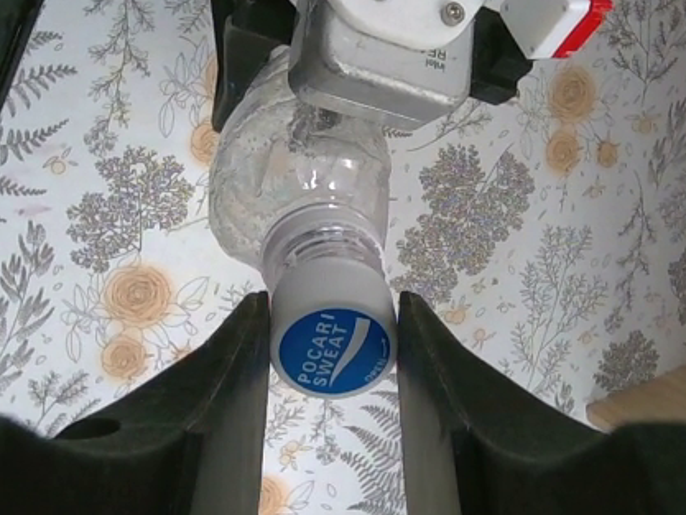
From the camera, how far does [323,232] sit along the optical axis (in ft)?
0.499

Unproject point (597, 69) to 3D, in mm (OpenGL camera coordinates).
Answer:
(184, 135, -457)

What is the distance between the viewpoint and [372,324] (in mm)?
134

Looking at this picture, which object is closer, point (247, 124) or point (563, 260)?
point (247, 124)

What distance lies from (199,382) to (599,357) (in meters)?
0.491

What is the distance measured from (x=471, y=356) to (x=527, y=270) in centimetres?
39.5

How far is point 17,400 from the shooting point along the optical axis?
39.8cm

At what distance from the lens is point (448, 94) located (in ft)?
0.515

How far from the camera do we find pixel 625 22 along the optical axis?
454mm

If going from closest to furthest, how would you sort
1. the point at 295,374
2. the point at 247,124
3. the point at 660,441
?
1. the point at 660,441
2. the point at 295,374
3. the point at 247,124

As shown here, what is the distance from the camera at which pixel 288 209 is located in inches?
6.49

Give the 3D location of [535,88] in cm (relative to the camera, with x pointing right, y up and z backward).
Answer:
(13.5, 11.9, -44.6)

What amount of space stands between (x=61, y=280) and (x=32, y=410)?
0.085m

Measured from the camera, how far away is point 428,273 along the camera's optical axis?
0.458 m

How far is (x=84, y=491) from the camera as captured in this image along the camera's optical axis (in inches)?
1.46

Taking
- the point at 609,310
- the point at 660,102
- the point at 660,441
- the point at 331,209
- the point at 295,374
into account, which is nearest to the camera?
the point at 660,441

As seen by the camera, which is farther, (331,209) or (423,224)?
(423,224)

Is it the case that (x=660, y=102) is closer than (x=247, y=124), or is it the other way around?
(x=247, y=124)

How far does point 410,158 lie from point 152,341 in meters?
0.206

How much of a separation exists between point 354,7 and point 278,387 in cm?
8.8

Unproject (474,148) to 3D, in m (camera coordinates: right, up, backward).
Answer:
(0.091, 0.075, -0.445)

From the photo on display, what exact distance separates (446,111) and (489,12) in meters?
0.029

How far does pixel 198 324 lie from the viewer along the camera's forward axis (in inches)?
16.51
